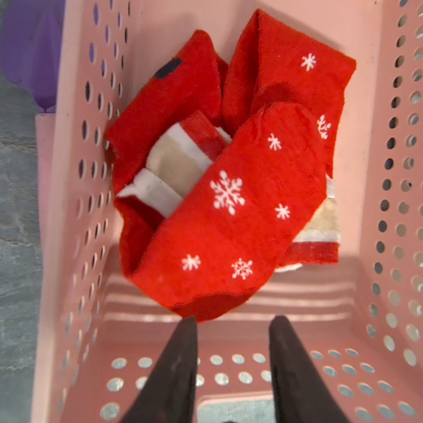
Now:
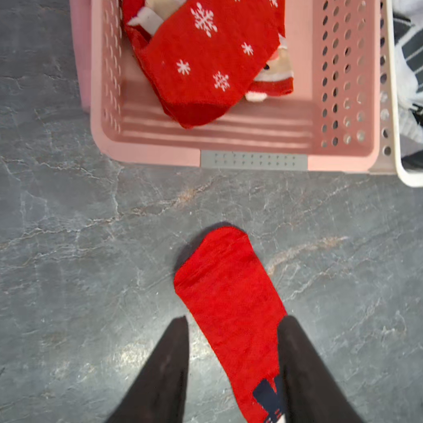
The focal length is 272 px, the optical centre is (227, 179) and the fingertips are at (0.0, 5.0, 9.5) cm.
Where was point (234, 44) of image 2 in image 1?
[266, 210]
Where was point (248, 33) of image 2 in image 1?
[287, 191]
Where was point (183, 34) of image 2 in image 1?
[197, 220]
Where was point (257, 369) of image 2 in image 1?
out of view
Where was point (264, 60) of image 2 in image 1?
[303, 223]
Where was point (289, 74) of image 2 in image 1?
[334, 236]
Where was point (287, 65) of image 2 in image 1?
[333, 221]
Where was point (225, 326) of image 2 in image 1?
out of view
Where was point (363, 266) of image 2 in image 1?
out of view
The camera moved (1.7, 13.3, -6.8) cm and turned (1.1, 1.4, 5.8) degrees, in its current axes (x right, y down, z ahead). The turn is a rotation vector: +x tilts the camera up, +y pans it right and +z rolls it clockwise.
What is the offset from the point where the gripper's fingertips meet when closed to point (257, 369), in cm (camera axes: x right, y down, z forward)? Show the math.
Same point in image 1: out of view, so can't triangulate
Estimated depth ≈ 26.8 cm
Right of the camera ≈ 2.9 cm
Down from the camera ≈ 17.6 cm
From the fingertips = (right, down, depth) - fingertips = (2.9, 17.6, 26.8) - (0.0, 5.0, 9.5) = (2.9, 12.6, 17.3) cm
Between the fingers? no
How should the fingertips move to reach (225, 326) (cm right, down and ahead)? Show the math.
Same point in image 1: out of view, so can't triangulate
Estimated depth ≈ 26.0 cm
Right of the camera ≈ -0.2 cm
Down from the camera ≈ 13.2 cm
From the fingertips = (right, down, depth) - fingertips = (-0.2, 13.2, 26.0) - (0.0, 5.0, 9.5) = (-0.2, 8.2, 16.5) cm
Between the fingers? no
